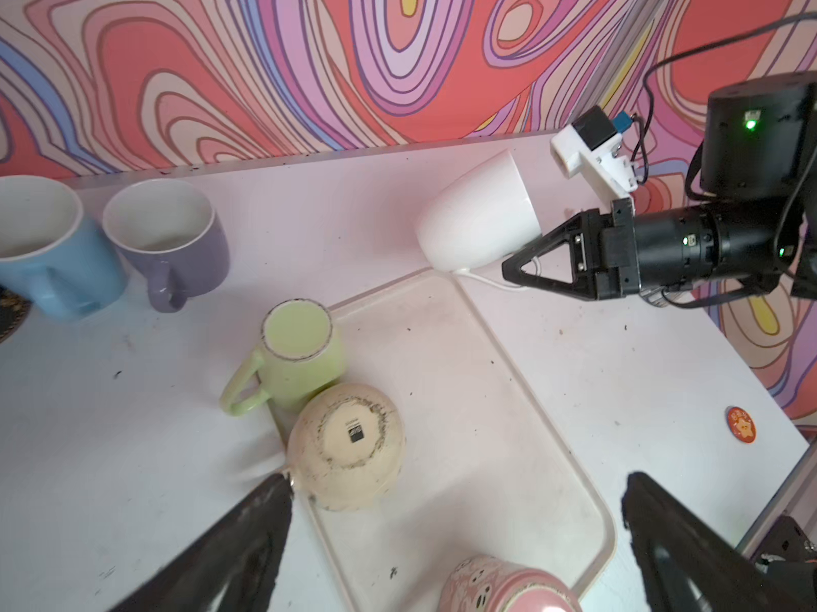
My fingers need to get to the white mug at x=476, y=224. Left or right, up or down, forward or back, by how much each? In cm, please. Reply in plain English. Getting the fingertips onto the white mug at x=476, y=224 requires moving 1.9 centimeters to the right, 1.3 centimeters up and 22.0 centimeters forward.
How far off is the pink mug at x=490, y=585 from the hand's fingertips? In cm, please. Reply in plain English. Measured from the fingertips, the pink mug at x=490, y=585 is 21.8 centimeters away.
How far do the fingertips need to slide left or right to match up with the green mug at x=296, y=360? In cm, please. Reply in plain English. The horizontal offset in the image from the tool tip to the green mug at x=296, y=360 is 12.9 centimeters to the left.
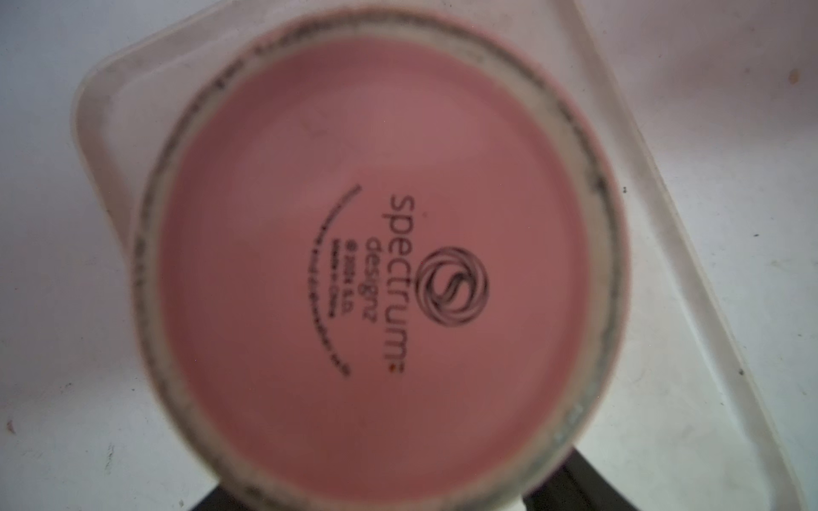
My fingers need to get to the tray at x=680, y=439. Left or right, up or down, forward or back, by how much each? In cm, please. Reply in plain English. Getting the fingertips onto the tray requires moving 15.0 centimeters to the right, 7.0 centimeters down and 3.4 centimeters forward.
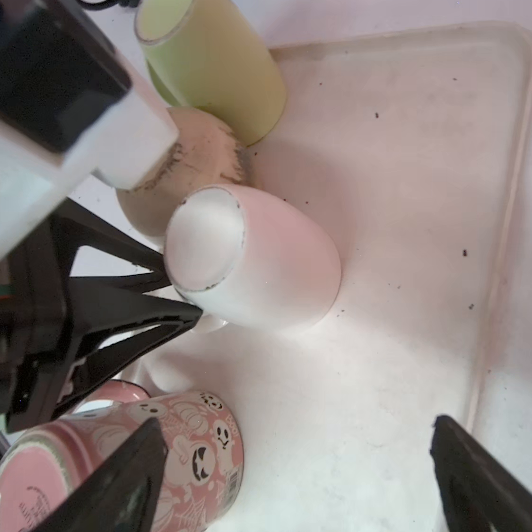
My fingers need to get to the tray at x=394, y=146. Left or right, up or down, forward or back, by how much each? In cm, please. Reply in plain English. Getting the fingertips onto the tray requires moving 7.7 centimeters to the right, 4.8 centimeters up and 17.7 centimeters forward.
